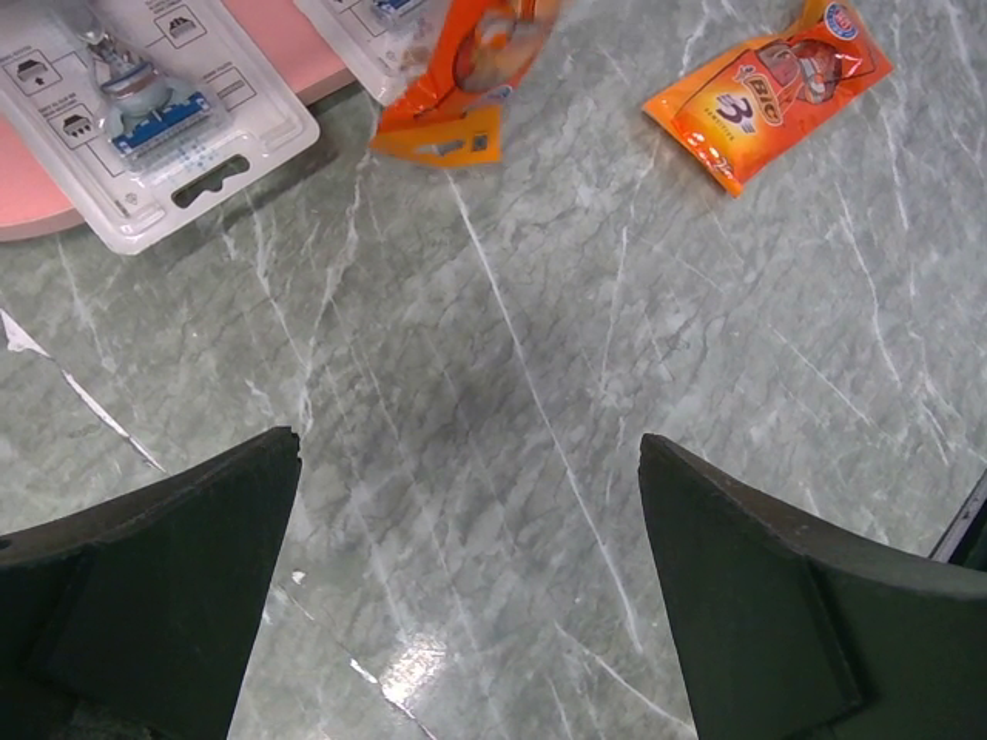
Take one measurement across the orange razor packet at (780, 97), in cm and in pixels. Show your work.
Actual size ~ 6.7 cm
Opposite edges: (738, 46), (809, 133)
Apparent size = sqrt((809 - 738)**2 + (133 - 46)**2) = 112 px
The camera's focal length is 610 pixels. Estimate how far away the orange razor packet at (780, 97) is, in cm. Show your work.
Distance = focal length * actual size / apparent size = 610 * 6.7 / 112 = 36.5 cm
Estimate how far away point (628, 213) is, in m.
0.338
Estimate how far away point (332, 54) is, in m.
0.282
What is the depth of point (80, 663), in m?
0.071
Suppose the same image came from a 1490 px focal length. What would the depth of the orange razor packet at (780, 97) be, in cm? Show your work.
Distance = focal length * actual size / apparent size = 1490 * 6.7 / 112 = 89.1 cm
